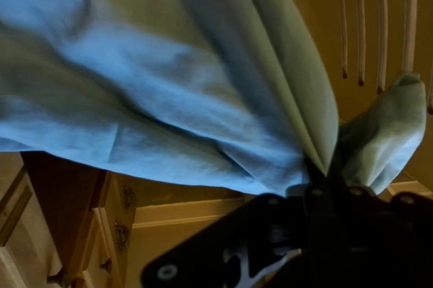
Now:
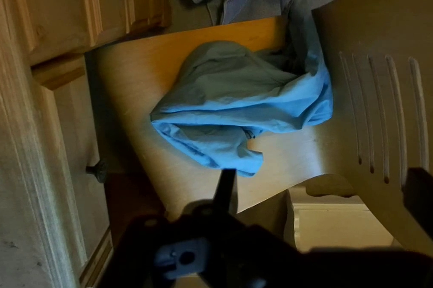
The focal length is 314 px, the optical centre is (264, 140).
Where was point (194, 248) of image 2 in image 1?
on the gripper
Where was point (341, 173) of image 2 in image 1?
hidden
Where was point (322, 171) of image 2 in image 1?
hidden
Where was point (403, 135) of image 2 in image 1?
[412, 25]
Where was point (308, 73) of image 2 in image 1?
out of view
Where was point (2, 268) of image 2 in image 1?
out of view
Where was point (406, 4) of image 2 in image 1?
out of view
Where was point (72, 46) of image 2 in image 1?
out of view
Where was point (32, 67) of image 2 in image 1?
out of view
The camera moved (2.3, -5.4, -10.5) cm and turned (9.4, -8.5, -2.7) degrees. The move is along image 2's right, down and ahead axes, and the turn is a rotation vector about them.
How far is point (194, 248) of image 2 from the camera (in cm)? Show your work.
Match in image 1: it moves with the camera, so can't triangulate
Estimated depth ≈ 11.3 cm
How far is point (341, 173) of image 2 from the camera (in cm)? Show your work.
Match in image 1: hidden, so can't triangulate
Estimated depth ≈ 67.9 cm
